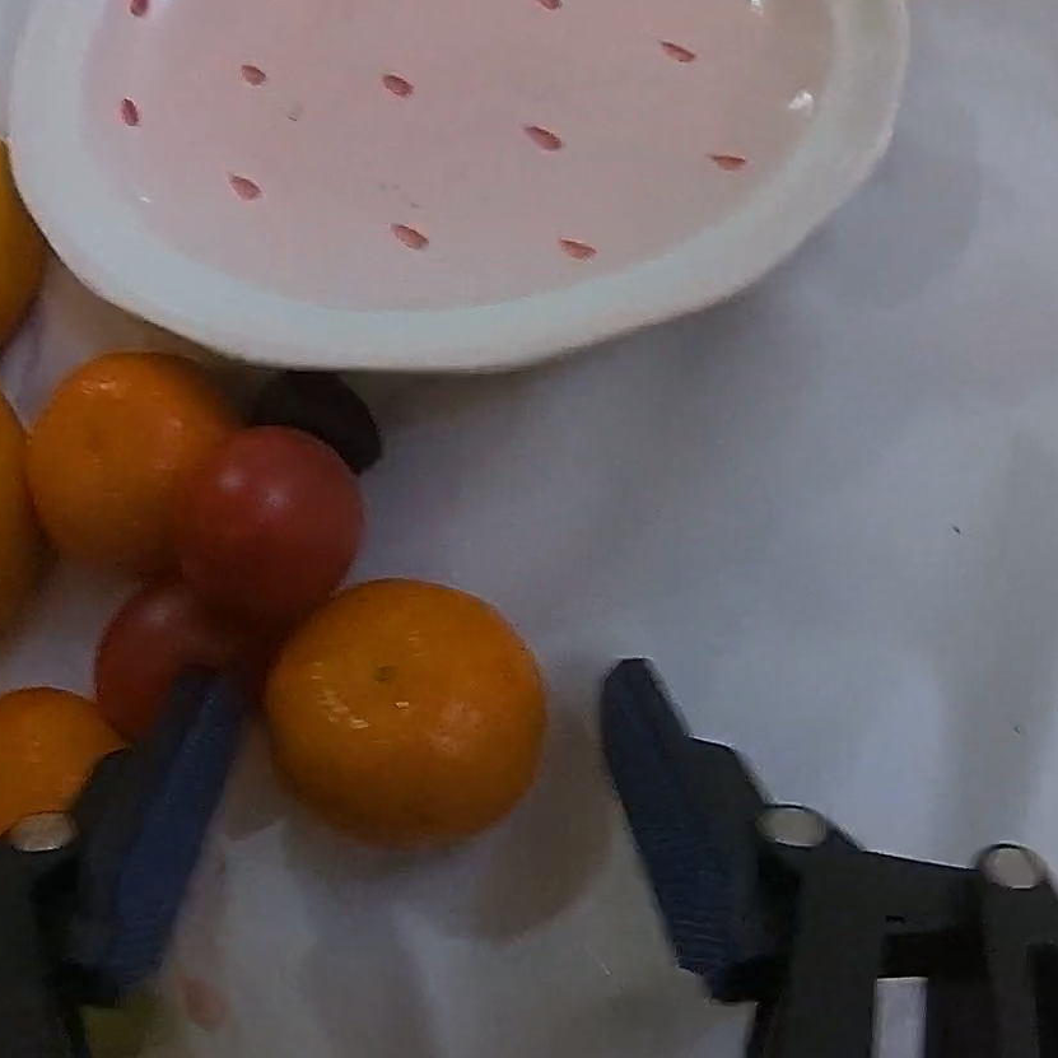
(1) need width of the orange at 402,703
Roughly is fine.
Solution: approximately 0.04m
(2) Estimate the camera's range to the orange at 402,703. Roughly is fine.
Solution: approximately 0.11m
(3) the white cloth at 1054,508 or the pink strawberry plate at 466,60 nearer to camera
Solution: the white cloth
